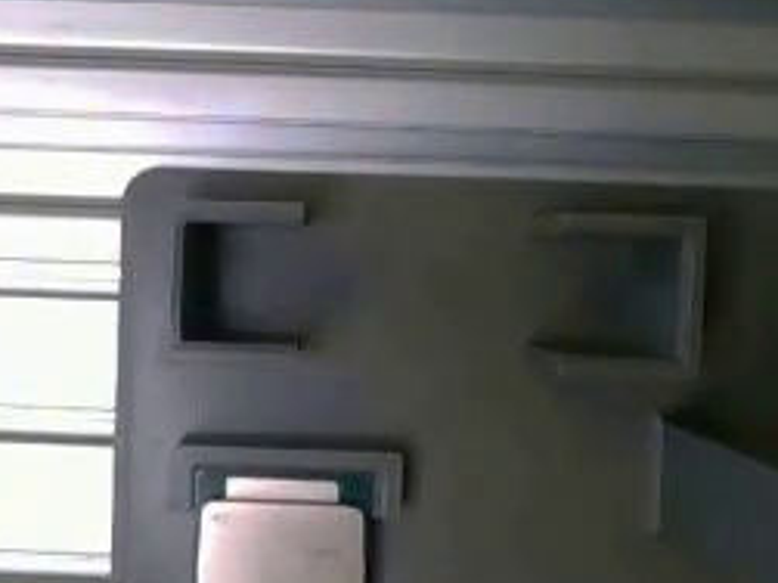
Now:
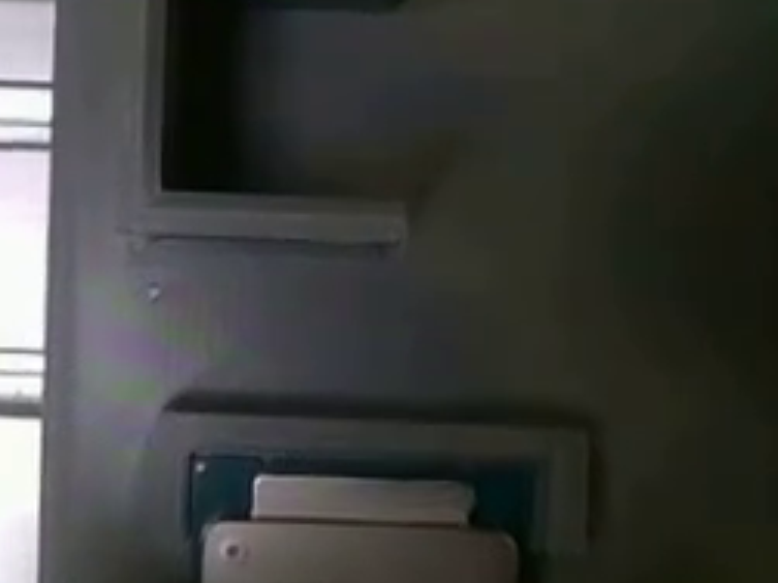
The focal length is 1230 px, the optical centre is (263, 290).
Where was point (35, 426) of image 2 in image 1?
[111, 452]
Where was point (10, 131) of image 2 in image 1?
[95, 287]
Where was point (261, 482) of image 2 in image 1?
[231, 480]
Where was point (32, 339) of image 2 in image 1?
[109, 404]
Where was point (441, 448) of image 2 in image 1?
[325, 463]
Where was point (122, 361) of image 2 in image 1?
[157, 416]
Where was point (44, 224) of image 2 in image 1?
[114, 340]
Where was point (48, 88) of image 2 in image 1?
[115, 265]
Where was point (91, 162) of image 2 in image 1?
[140, 309]
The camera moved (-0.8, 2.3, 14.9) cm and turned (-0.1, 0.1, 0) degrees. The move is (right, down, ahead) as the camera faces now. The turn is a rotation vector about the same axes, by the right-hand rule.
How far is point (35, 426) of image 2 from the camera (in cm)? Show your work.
Same point in image 1: (111, 452)
Lens distortion: small
Without the rotation = (111, 452) rotated by (0.1, -0.1, 0) degrees = (109, 450)
Shift in x = 109 − 35 = 74 px
Pixels from centre = 109 − 263 = -154 px
Depth = (focal length × move right − pixels from centre × move ahead) / shift = (1230 × (-0.8) − (-154) × 14.9) / 74 = (-984 − (-2294.6)) / 74 = 1310.6 / 74 = 17.7 cm
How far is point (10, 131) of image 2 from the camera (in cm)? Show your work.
Same point in image 1: (95, 287)
Lens distortion: small
Without the rotation = (95, 287) rotated by (0.1, -0.1, 0) degrees = (93, 285)
Shift in y = 285 − 131 = 154 px
Pixels from centre = 285 − 290 = -5 px
Depth = (focal length × move down − pixels from centre × move ahead) / shift = (1230 × 2.3 − (-5) × 14.9) / 154 = (2829 − (-74.5)) / 154 = 2903.5 / 154 = 18.9 cm
